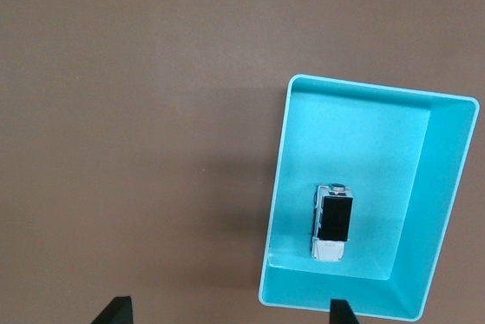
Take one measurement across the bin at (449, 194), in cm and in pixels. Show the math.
True size ≈ 25.3 cm
Opposite edges: (274, 188), (449, 212)
Size in pixels = √((449 - 274)² + (212 - 188)²) = 177 px
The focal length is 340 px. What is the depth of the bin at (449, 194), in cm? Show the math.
Distance = focal length · true size / size in pixels = 340 · 25.3 / 177 = 48.6 cm
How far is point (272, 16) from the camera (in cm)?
48.6
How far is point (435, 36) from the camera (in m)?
0.491
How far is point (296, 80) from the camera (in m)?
0.429
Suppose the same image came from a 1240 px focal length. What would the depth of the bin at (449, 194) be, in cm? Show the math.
Distance = focal length · true size / size in pixels = 1240 · 25.3 / 177 = 177.2 cm
